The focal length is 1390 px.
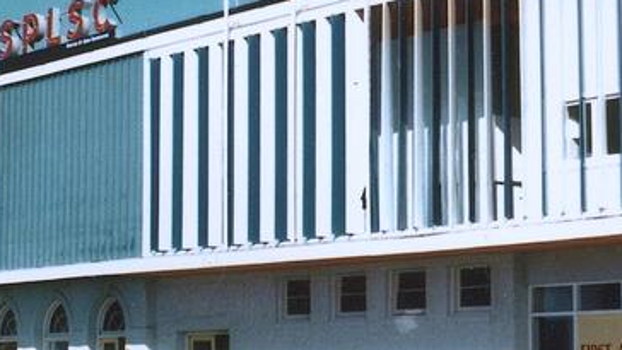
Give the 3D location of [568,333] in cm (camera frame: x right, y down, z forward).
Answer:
(407, 252, 2221)

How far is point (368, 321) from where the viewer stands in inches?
977

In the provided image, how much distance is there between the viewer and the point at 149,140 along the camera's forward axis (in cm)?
2841

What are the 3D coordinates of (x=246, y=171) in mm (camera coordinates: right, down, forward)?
(-1211, -65, 26319)

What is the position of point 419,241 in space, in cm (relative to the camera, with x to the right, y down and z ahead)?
(175, 108, 2263)

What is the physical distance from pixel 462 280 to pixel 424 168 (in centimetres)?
201

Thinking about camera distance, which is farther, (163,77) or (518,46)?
(163,77)

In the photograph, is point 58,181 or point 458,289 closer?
point 458,289

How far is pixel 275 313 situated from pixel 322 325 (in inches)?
49.4

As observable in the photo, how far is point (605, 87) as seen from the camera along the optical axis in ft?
69.6

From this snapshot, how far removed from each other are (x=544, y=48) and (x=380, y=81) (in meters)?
3.55

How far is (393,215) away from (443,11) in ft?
11.7

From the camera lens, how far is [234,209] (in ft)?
86.6

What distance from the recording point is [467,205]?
22581 millimetres

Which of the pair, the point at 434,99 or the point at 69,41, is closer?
the point at 434,99

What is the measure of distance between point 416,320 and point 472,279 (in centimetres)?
129

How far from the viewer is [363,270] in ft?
82.2

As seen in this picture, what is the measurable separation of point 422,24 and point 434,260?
4057 mm

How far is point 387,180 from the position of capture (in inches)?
941

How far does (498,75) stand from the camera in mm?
23212

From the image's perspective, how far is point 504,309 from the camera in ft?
74.7
